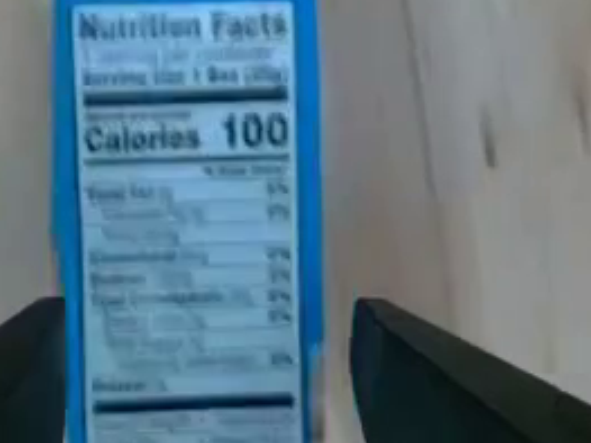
- Roughly how far is the point at (x=423, y=273) from the blue box seen at (x=183, y=225) in the actual scene? (Unit: inches)
- 3.9 inches.
- Answer this for the image: the point at (x=578, y=21) closer to the camera than the point at (x=102, y=232)?
- No.
- How far is the blue box seen at (x=183, y=225) from where the picture was taken? (Unit: inches)
- 4.8 inches.
- Would you say the point at (x=423, y=273) or the point at (x=257, y=214) is farther from the camera?
- The point at (x=423, y=273).
- How much depth separates the point at (x=91, y=327) from the point at (x=457, y=190)? (Unit: inches)
- 3.4 inches.
